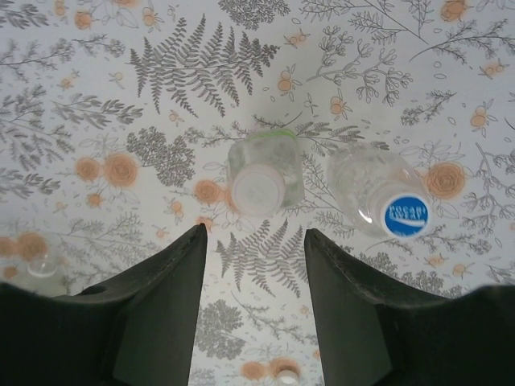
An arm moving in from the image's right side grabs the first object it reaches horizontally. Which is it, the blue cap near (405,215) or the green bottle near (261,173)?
the blue cap

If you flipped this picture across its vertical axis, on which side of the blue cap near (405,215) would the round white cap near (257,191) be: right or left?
right

